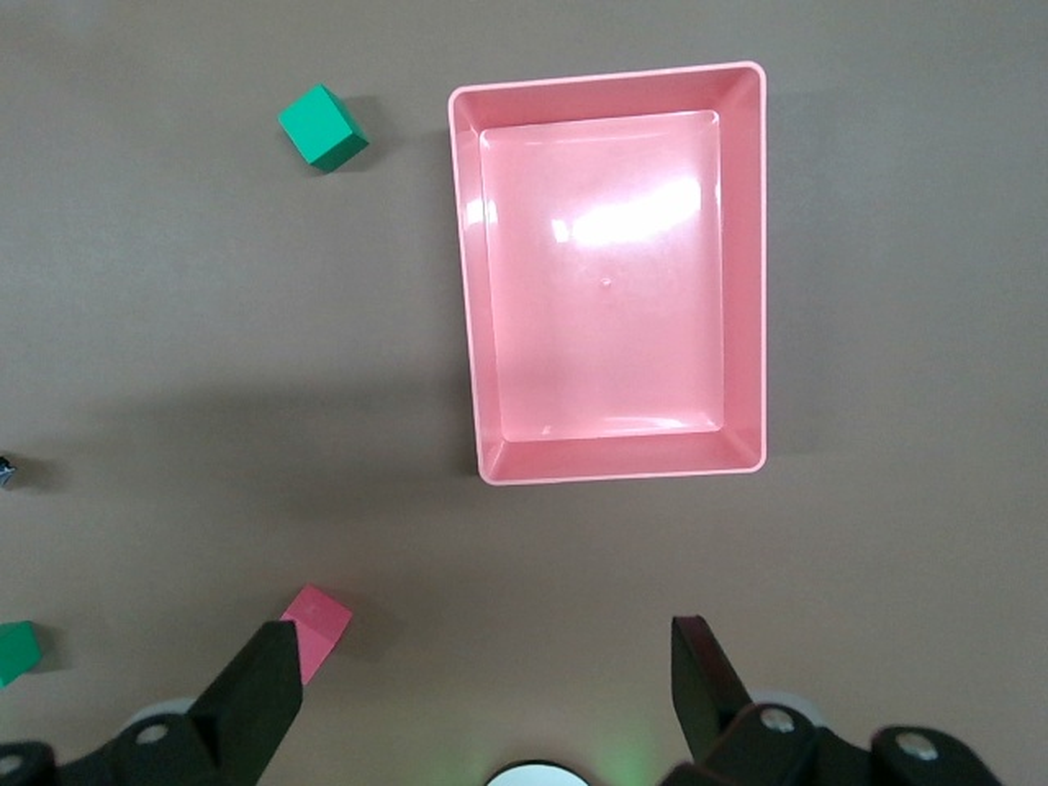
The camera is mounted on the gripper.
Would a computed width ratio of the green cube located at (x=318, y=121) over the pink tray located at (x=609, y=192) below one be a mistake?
no
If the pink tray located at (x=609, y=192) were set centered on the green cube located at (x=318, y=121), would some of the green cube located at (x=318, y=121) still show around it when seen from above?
no
